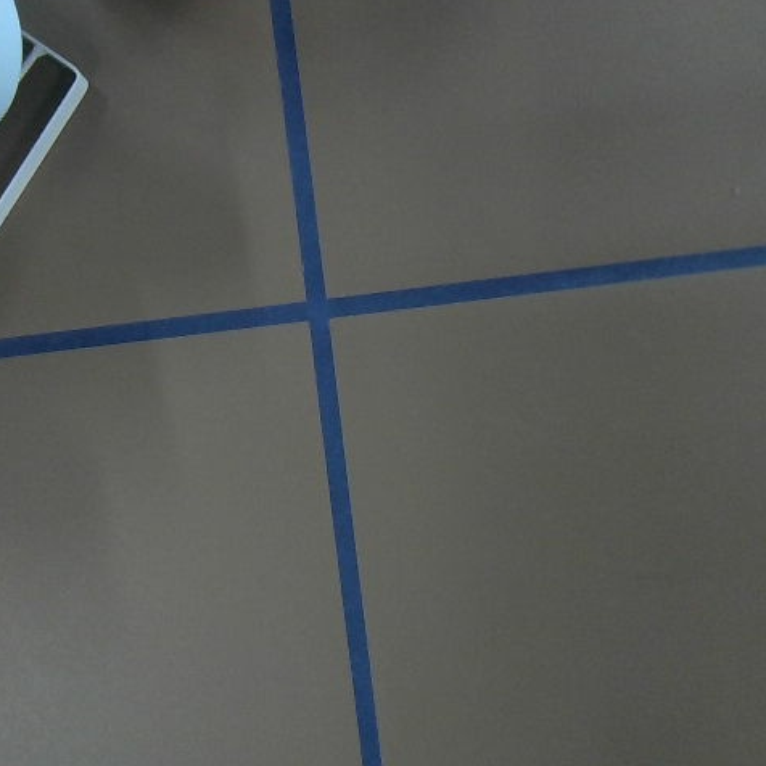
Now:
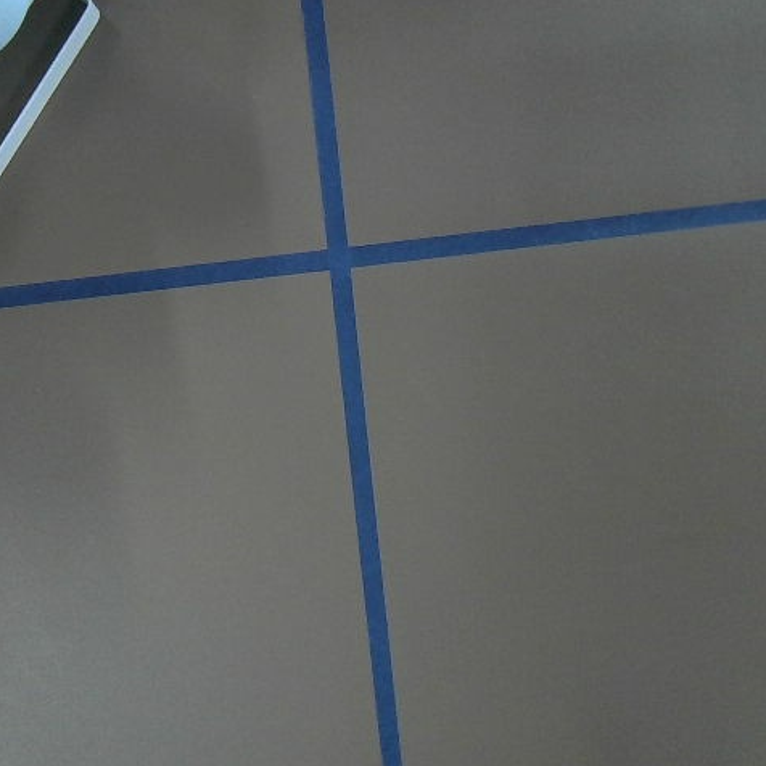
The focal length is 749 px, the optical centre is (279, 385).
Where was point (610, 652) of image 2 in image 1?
[585, 688]
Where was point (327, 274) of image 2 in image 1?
[306, 324]
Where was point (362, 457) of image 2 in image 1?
[342, 500]
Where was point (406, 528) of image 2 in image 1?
[385, 568]
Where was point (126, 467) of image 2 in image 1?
[115, 511]
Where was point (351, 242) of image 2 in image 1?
[329, 294]
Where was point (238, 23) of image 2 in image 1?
[219, 89]
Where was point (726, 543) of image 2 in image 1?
[696, 581]
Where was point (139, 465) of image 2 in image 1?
[127, 509]
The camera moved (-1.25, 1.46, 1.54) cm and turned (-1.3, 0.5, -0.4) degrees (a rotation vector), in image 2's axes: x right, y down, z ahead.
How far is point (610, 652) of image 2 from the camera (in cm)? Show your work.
In image 1: (585, 688)
Lens distortion: small
With the camera's turn undone = (585, 688) rotated by (1.3, -0.5, 0.4) degrees = (573, 669)
Disparity in x = 573 - 610 = -37 px
Pixels from centre = 573 - 279 = 294 px
Depth = (focal length * move right - pixels from centre * move ahead) / disparity = (749 * (-1.25) - 294 * 1.54) / (-37) = (-936.25 - 452.76) / (-37) = -1389.01 / (-37) = 37.5 cm
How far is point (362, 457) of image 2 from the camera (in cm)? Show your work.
In image 1: (342, 500)
Lens distortion: small
With the camera's turn undone = (342, 500) rotated by (1.3, -0.5, 0.4) degrees = (334, 483)
Disparity in x = 334 - 362 = -28 px
Pixels from centre = 334 - 279 = 55 px
Depth = (focal length * move right - pixels from centre * move ahead) / disparity = (749 * (-1.25) - 55 * 1.54) / (-28) = (-936.25 - 84.7) / (-28) = -1020.95 / (-28) = 36.5 cm
